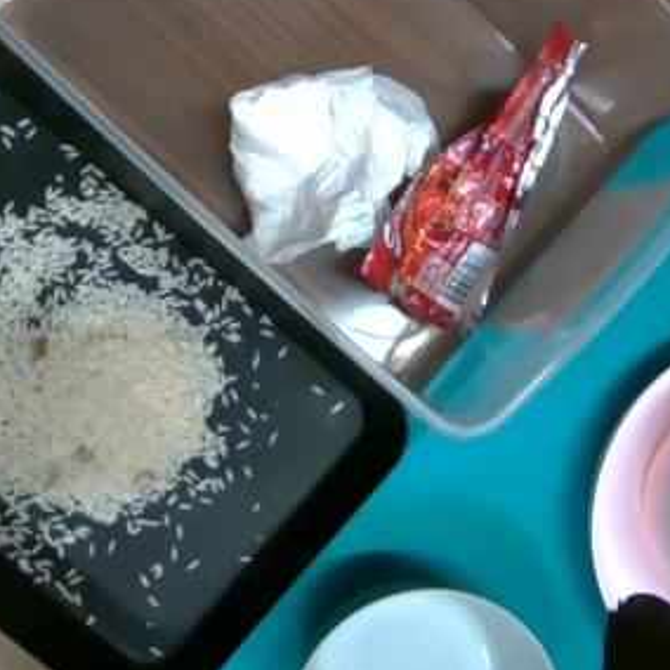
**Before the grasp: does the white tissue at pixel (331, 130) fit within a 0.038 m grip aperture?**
no

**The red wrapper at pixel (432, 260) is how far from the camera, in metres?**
I'd say 0.328 m.

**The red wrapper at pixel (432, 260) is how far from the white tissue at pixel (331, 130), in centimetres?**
About 7.0 cm, straight-line.

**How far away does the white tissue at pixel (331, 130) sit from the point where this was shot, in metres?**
Somewhere near 0.310 m.

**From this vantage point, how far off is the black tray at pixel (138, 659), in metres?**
The camera is 0.365 m from the black tray at pixel (138, 659).

